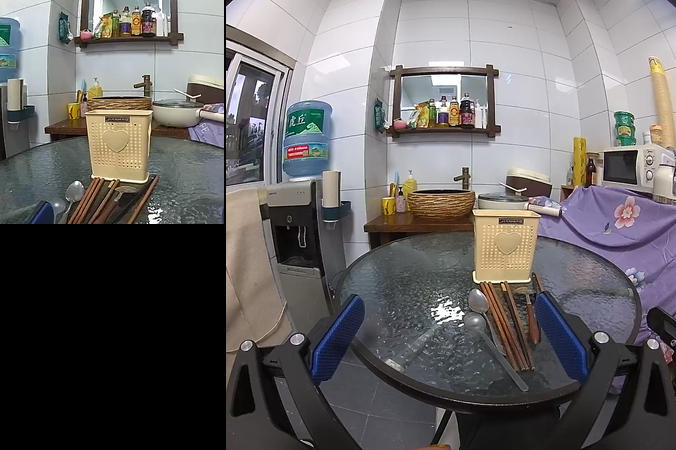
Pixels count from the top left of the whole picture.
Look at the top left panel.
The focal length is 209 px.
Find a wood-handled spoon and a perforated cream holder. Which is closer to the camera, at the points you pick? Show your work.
Wood-handled spoon: pixel (108, 210), depth: about 33.2 cm
Perforated cream holder: pixel (118, 145), depth: about 45.0 cm
Comparison: 33.2 < 45.0
Closer to the camera: wood-handled spoon
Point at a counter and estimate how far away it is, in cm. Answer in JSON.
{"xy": [204, 193], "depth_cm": 41.8}
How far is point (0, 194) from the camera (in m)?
0.38
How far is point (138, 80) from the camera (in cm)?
144.9
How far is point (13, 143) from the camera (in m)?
1.06
